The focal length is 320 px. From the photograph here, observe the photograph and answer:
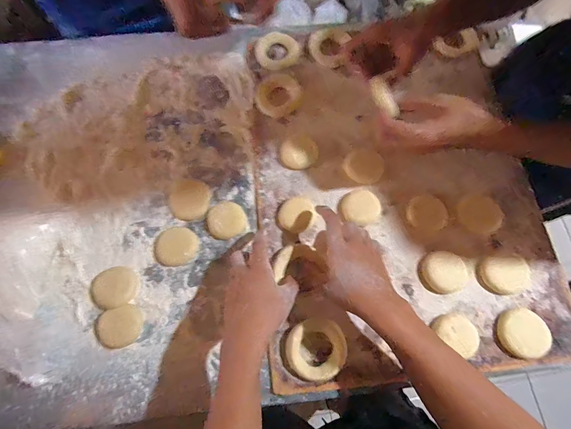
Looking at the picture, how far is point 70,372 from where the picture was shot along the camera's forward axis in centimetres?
41.6

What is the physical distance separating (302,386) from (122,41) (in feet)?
2.143

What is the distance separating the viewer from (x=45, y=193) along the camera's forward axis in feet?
1.566

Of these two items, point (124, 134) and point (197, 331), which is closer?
point (197, 331)

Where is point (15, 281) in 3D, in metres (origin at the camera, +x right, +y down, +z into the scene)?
(-0.349, 0.086, 0.408)

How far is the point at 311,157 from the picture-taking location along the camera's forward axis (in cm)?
50.8

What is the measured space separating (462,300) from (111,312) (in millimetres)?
491

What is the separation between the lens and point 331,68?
1.800ft

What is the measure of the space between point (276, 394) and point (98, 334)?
0.837ft

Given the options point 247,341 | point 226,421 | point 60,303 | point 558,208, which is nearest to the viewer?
point 226,421

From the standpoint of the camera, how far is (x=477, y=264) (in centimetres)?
45.3

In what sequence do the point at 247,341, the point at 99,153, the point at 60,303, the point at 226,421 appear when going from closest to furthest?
the point at 226,421, the point at 247,341, the point at 60,303, the point at 99,153

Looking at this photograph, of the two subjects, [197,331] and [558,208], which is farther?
[558,208]

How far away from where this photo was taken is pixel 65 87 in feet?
1.822

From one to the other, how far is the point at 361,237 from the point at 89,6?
0.669 metres

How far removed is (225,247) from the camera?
47.5 cm

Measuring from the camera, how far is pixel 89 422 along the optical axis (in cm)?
40.2

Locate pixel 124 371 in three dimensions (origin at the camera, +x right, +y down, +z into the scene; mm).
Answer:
(-215, 209, 421)

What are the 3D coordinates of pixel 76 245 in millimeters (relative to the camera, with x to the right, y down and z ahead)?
(-308, 45, 467)

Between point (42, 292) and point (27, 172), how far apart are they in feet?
0.656

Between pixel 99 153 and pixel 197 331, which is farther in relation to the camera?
pixel 99 153

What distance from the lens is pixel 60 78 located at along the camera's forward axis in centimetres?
56.0

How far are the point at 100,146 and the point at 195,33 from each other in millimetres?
239
